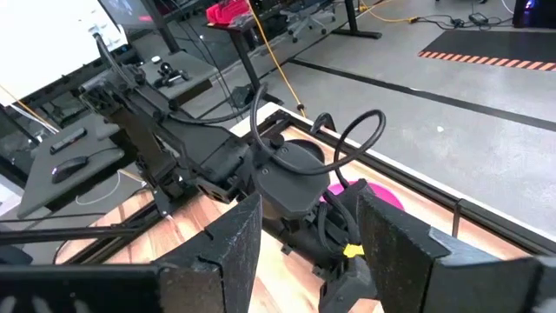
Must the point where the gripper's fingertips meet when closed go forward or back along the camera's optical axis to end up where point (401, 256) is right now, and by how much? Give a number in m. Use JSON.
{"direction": "back", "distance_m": 0.038}

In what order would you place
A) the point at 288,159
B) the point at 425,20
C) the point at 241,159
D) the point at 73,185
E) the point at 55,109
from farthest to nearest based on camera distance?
the point at 425,20
the point at 55,109
the point at 73,185
the point at 241,159
the point at 288,159

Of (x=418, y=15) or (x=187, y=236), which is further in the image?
(x=418, y=15)

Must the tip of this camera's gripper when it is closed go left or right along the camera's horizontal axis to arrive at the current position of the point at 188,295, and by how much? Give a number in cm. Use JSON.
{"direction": "left", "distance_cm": 2.5}

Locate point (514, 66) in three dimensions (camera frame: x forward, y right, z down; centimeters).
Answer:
(204.0, 168.8, -66.0)

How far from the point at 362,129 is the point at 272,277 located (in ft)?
5.70

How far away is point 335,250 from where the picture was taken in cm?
28.6

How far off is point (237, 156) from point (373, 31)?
348.1 centimetres

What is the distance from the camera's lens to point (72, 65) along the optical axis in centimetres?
264.4

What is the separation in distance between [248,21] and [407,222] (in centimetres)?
252.4

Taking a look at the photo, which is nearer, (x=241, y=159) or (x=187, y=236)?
(x=241, y=159)

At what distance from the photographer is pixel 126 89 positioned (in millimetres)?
343

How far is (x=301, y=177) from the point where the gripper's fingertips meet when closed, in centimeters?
13.1

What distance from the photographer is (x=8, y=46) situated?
236.2 cm

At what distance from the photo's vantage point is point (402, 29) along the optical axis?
3083 mm

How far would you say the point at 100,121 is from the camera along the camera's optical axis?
1017 mm

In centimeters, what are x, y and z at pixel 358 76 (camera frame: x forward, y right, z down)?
(266.2, 70.4, -76.4)

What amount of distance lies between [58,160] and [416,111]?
2.09m

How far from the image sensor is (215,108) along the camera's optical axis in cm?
317.7

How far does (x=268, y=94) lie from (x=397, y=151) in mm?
1605

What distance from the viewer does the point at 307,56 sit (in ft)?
11.03

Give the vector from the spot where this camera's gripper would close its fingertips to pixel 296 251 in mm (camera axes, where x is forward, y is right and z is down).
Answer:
(198, 3, 85)

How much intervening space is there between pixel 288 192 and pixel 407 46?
3.02 meters

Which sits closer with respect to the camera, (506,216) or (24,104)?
(506,216)

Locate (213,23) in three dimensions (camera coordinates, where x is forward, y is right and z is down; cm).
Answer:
(265.1, -66.8, -126.5)

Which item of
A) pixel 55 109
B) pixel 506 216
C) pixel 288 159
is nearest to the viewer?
pixel 288 159

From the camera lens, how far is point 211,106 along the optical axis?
10.655 ft
